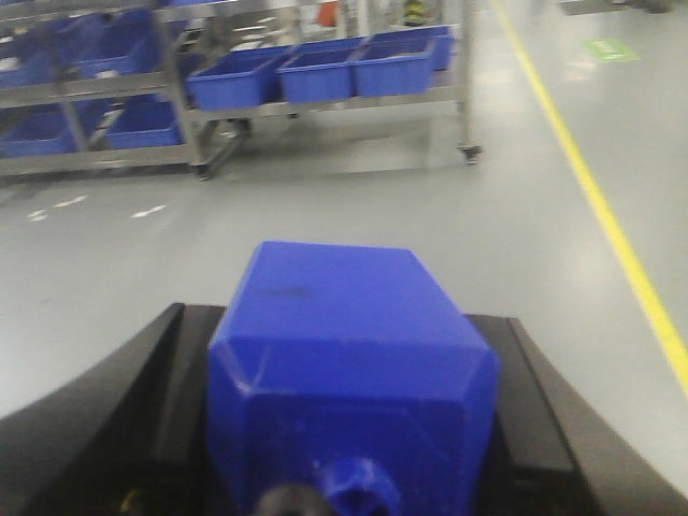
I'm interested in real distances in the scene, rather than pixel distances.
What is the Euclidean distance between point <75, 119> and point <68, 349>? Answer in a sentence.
In the real scene, point <75, 119> and point <68, 349> are separated by 1.57 meters, point to point.
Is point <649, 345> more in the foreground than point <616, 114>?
yes
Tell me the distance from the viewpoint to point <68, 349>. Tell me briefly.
Point <68, 349> has a depth from the camera of 1.75 meters.
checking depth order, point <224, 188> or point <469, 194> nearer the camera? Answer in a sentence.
Of the two, point <224, 188> and point <469, 194>, the one nearest the camera is point <469, 194>.
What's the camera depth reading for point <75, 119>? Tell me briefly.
The camera is separated from point <75, 119> by 2.86 meters.
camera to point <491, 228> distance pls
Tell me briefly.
Point <491, 228> is at a depth of 2.02 meters.
